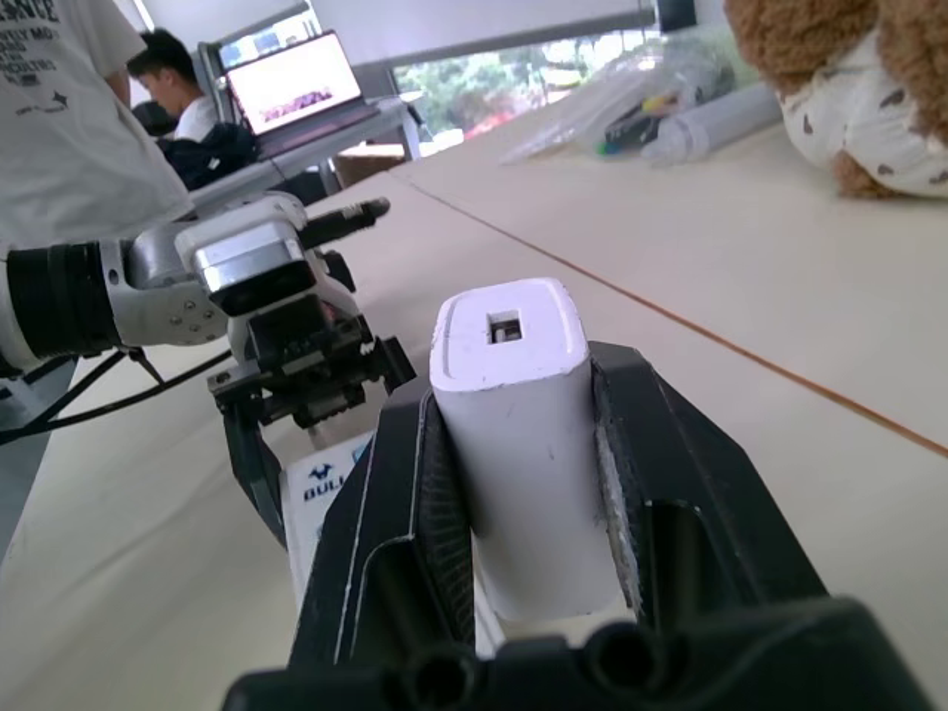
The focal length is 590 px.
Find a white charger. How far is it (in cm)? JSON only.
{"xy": [511, 369], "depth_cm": 7.8}
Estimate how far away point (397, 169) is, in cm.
72.6
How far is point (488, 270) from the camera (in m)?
0.436
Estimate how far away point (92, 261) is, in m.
0.292
